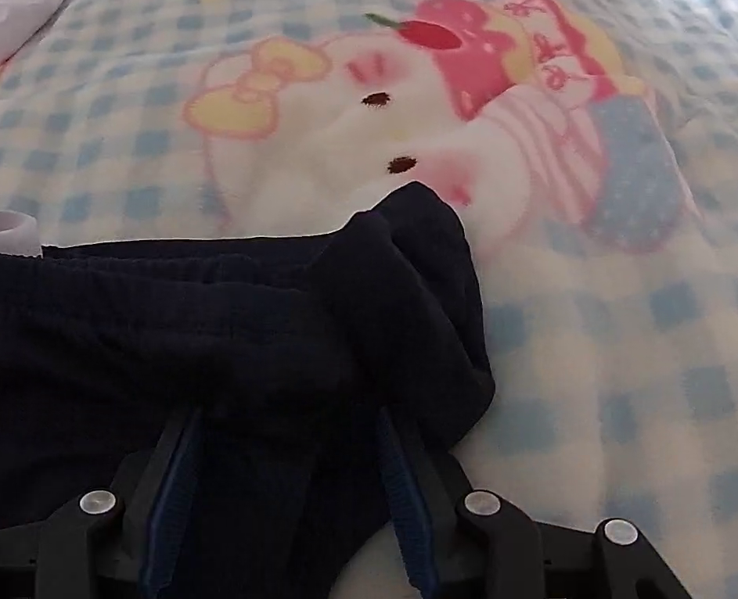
For the surface at <303, 532> versus the surface at <595, 242>, the deeper object is the surface at <595, 242>.
The distance between the camera and the surface at <167, 527> comes out to 0.071 m.
From the look of it, the surface at <275, 555> is 0.095 m from the camera.
